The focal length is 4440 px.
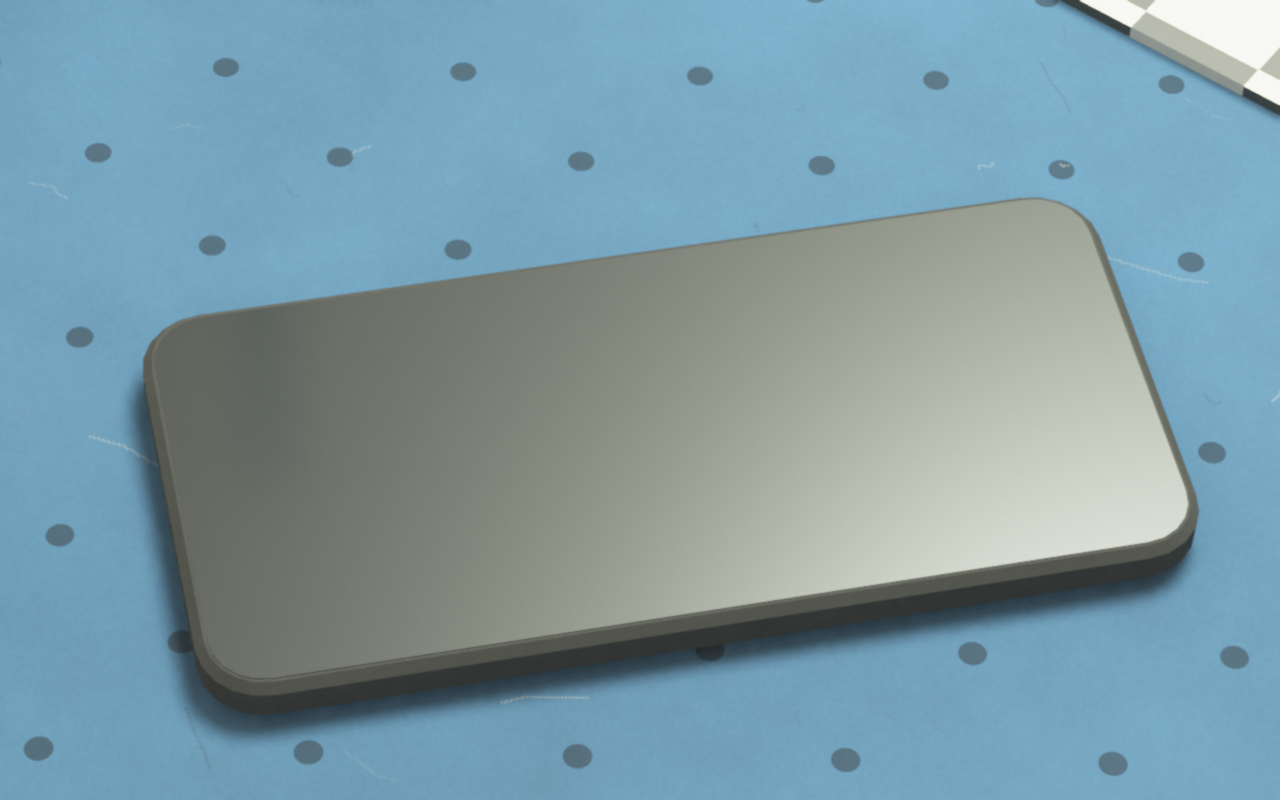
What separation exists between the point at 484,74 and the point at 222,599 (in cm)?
12.7

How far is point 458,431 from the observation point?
2.333 ft

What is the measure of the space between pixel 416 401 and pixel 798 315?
6.5cm

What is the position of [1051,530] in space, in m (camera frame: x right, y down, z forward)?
(0.065, 0.021, 0.702)

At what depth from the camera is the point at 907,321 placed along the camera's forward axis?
0.73m

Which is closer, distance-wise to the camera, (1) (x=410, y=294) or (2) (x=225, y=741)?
(2) (x=225, y=741)

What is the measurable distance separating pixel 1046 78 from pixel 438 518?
148mm

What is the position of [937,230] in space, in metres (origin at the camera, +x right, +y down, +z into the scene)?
(0.050, -0.028, 0.742)

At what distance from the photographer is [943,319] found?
0.73 metres

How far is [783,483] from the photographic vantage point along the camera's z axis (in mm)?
706

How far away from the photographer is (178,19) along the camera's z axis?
30.66 inches

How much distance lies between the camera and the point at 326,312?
72.6 centimetres

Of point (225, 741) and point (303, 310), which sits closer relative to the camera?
point (225, 741)

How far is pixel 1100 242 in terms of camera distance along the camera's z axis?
743 mm

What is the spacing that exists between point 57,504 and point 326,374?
0.157ft

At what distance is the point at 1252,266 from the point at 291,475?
0.17m

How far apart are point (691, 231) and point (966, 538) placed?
0.08 metres

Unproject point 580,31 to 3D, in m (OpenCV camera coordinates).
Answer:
(-0.010, -0.065, 0.780)

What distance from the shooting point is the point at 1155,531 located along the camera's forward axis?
2.305ft

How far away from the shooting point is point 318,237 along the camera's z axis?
2.452 feet
